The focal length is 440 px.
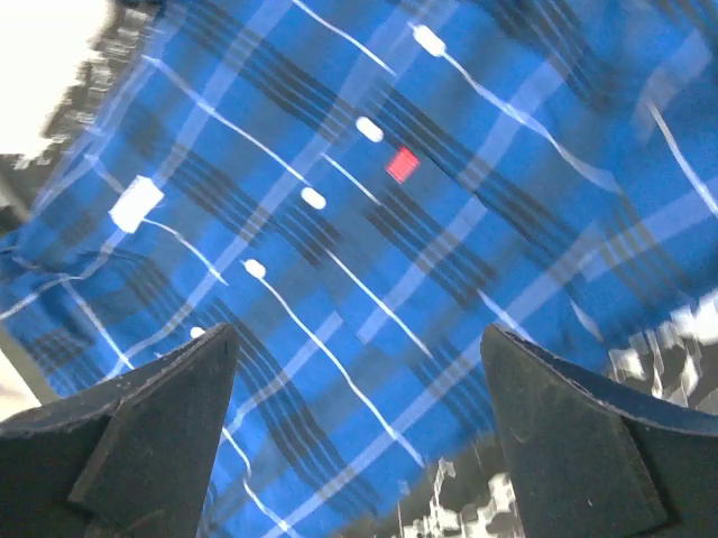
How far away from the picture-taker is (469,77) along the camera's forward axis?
343mm

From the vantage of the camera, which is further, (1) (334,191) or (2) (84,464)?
(1) (334,191)

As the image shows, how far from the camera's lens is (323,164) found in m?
0.391

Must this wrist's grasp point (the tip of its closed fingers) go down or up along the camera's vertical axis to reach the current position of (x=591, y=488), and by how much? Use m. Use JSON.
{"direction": "down", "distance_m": 0.019}

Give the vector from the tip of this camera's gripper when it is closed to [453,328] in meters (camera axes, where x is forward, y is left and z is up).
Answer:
(0.209, -0.075, -0.026)

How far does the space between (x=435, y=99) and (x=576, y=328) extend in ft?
0.684

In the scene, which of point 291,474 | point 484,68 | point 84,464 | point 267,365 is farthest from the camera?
point 267,365

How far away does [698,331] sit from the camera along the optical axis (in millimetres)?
324

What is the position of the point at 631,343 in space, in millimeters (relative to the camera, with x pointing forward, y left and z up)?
(330, -203, -53)

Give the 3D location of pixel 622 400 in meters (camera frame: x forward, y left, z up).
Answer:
(0.081, -0.048, -0.024)

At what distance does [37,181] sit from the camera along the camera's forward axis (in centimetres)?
48.1

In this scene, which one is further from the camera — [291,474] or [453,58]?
[291,474]

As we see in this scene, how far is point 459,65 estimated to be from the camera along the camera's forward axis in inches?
13.48

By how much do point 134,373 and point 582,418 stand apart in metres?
0.094

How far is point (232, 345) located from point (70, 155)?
0.450 metres

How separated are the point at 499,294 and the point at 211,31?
348 millimetres

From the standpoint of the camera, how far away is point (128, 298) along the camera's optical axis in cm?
44.5

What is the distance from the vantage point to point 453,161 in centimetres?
36.2

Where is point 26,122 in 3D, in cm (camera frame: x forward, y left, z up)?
(47.8, 37.1, 16.7)

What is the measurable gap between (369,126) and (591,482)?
0.344 meters

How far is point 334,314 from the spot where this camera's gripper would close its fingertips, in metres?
0.242

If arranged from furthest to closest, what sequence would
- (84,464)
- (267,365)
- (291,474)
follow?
(267,365) > (291,474) > (84,464)

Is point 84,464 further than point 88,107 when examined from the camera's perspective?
No

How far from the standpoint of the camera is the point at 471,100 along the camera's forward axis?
13.64 inches

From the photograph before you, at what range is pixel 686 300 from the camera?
312mm

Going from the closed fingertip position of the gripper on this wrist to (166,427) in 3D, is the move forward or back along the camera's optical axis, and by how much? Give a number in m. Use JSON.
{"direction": "back", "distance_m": 0.055}

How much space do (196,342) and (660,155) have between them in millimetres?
340
